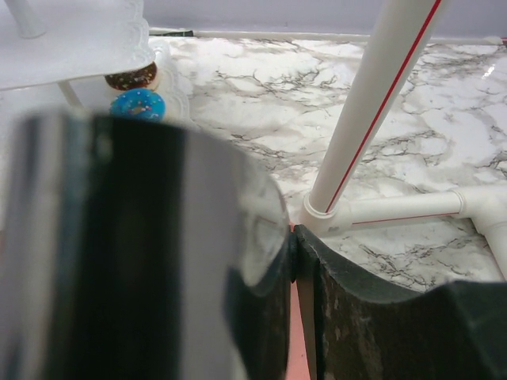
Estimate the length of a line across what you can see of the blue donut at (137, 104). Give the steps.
Real span: about 5.2 cm
Edge pixels: (115, 100), (165, 107)
Span in the image = sqrt((165 - 115)^2 + (107 - 100)^2) = 50 px
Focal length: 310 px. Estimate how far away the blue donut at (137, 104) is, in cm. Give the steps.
Depth = focal length * real span / span in the image = 310 * 5.2 / 50 = 32.2 cm
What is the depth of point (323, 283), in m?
0.09
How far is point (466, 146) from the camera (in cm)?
39.1
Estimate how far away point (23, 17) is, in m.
0.26
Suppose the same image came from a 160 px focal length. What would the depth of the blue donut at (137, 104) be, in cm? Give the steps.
Depth = focal length * real span / span in the image = 160 * 5.2 / 50 = 16.6 cm
